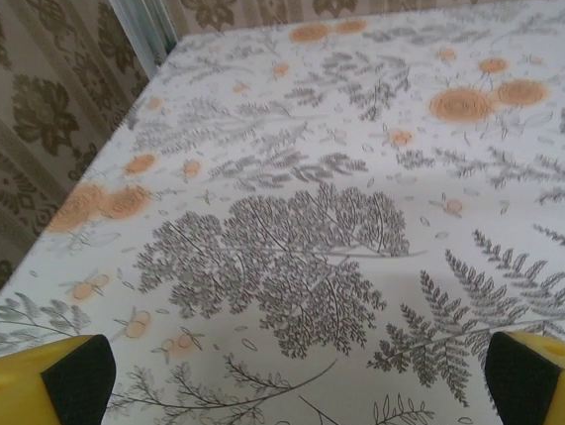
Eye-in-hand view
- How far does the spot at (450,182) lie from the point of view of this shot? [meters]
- 0.222 m
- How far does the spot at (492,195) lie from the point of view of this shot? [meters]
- 0.210 m
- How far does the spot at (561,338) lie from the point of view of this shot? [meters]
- 0.157 m
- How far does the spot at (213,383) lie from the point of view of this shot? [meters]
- 0.175 m
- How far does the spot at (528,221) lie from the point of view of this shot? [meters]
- 0.195 m
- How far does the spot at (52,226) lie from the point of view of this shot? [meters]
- 0.269 m
